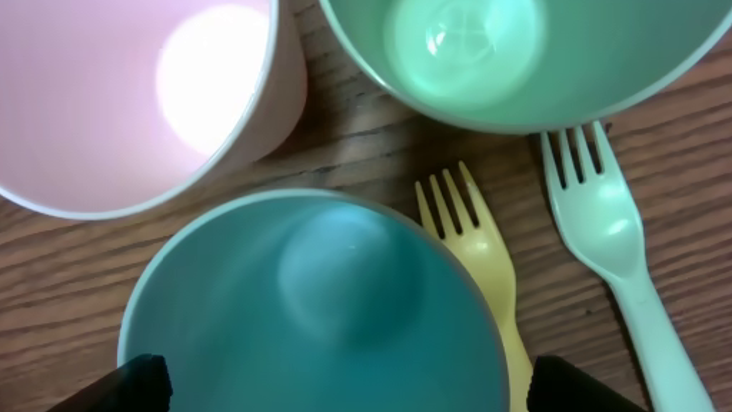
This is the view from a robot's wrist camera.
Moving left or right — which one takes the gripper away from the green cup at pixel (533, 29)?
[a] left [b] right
a
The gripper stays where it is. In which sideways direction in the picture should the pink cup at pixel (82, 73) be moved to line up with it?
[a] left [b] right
b
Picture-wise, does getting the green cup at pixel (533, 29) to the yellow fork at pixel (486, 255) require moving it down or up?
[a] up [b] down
b
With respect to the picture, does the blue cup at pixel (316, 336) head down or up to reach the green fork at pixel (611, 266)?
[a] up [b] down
a
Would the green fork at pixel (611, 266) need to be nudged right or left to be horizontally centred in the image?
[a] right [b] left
b
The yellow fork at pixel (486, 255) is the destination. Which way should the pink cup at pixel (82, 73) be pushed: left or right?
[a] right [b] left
a
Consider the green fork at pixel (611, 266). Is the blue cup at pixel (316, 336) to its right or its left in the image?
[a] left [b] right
a
